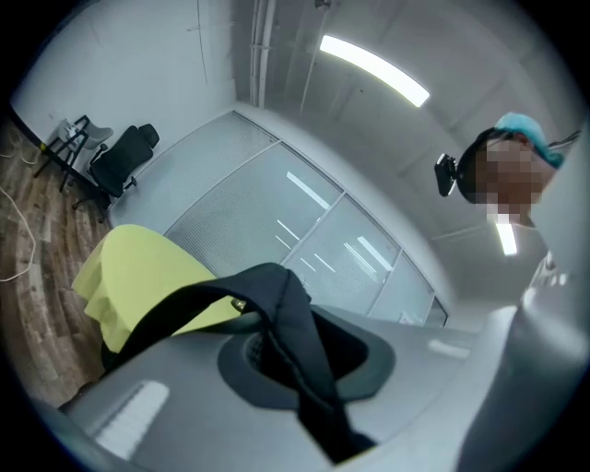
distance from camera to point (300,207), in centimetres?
Roughly 156.6 cm from the viewpoint.

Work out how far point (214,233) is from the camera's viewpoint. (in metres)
Looks like 1.295 m.

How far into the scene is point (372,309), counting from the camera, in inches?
It's 57.1 in away.

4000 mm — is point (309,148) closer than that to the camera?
yes

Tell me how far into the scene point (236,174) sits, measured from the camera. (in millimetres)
About 1501 mm.

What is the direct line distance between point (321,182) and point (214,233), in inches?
I get 55.5 in.

